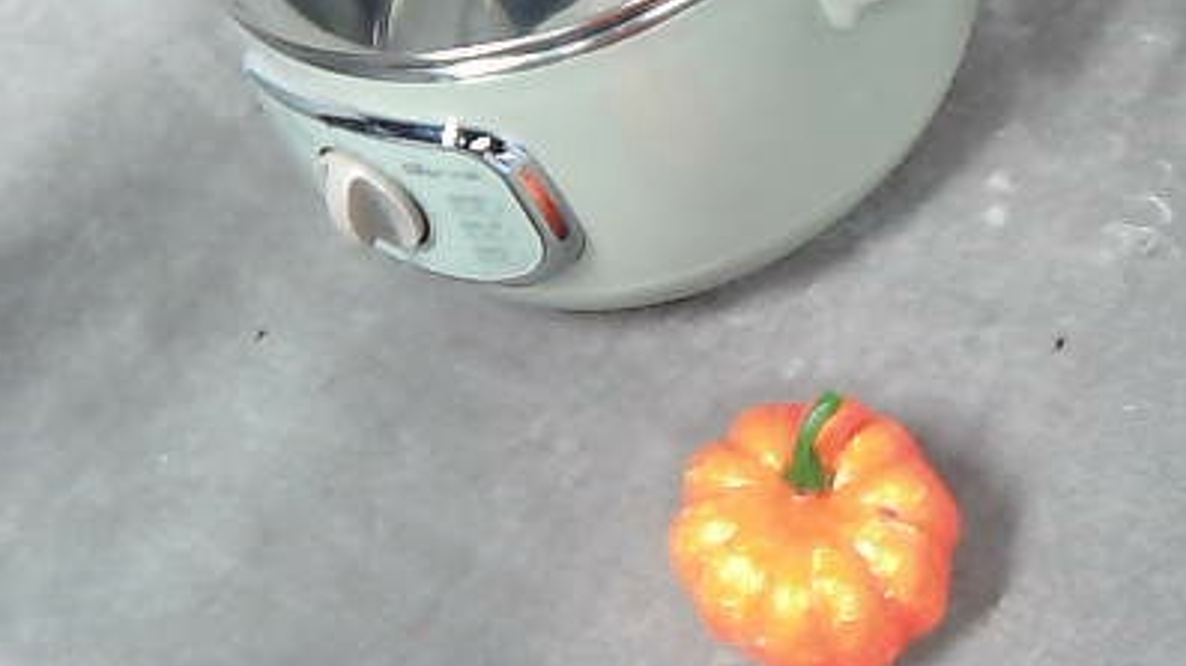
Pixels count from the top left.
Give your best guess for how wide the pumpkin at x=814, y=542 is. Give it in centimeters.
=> 7.9
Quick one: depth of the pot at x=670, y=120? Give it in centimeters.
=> 38.1
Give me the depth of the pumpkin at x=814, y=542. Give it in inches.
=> 14.4
